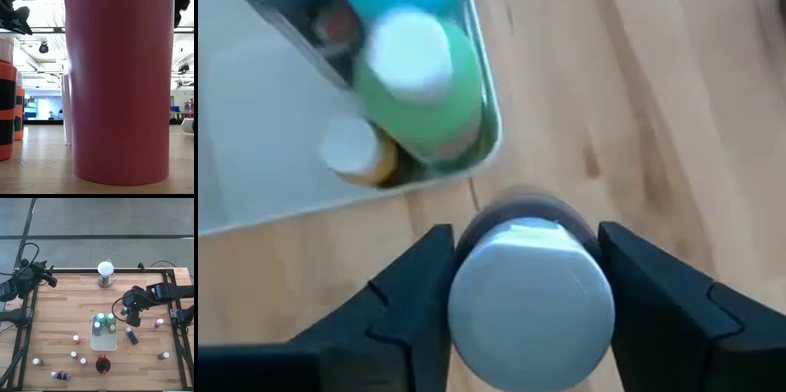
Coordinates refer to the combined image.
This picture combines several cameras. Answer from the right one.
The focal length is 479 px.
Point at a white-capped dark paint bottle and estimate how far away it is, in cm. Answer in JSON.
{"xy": [530, 291], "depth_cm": 8.0}
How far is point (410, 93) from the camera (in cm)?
16.0
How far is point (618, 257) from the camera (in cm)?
9.0
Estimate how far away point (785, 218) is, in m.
0.320
